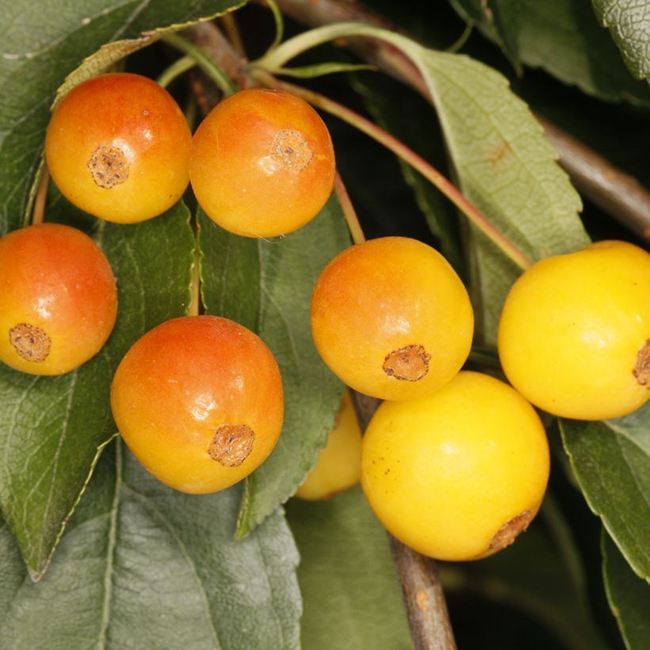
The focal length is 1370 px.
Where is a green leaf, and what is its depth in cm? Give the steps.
Position in the image: (283, 335)
Opposite edges: (271, 240), (290, 495)
Apparent size = √((290 − 271)² + (495 − 240)²) = 256 px
Physical size ≈ 2.0 cm
Depth = focal length × physical size / apparent size = 1370 × 2.0 / 256 = 10.7 cm
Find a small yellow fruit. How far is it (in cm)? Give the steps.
Position in the image: (456, 467)
Opposite edges: (371, 506), (542, 427)
Apparent size = √((542 − 371)² + (506 − 427)²) = 188 px
Physical size ≈ 1.4 cm
Depth = focal length × physical size / apparent size = 1370 × 1.4 / 188 = 10.2 cm
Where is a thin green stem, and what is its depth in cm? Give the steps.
Position in the image: (407, 159)
Opposite edges: (255, 74), (531, 261)
Apparent size = √((531 − 255)² + (261 − 74)²) = 333 px
Physical size ≈ 2.7 cm
Depth = focal length × physical size / apparent size = 1370 × 2.7 / 333 = 11.1 cm
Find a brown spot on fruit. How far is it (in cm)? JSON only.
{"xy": [407, 363], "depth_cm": 9.6}
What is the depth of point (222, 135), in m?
0.094
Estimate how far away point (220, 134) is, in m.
0.094
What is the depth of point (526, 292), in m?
0.104
